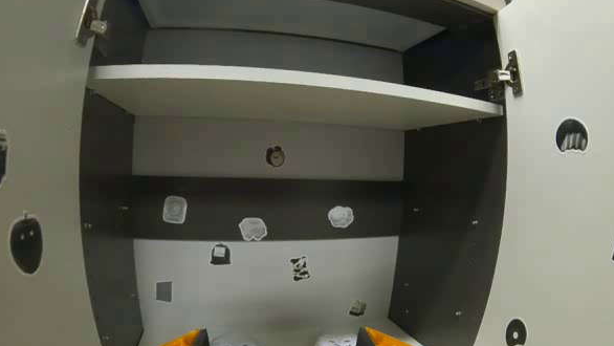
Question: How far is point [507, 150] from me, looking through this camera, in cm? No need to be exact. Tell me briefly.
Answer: Point [507, 150] lies at roughly 37cm from the camera.

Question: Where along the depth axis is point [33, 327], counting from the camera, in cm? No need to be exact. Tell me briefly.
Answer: Point [33, 327] has a depth from the camera of 15cm.

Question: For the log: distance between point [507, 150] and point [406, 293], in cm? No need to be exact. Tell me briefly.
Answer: The actual distance between point [507, 150] and point [406, 293] is close to 35cm.

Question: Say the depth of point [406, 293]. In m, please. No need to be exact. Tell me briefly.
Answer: The estimated depth of point [406, 293] from the camera is 0.56m.

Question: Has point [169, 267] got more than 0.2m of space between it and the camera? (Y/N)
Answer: Y

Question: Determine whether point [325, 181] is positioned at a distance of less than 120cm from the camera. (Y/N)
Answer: Y

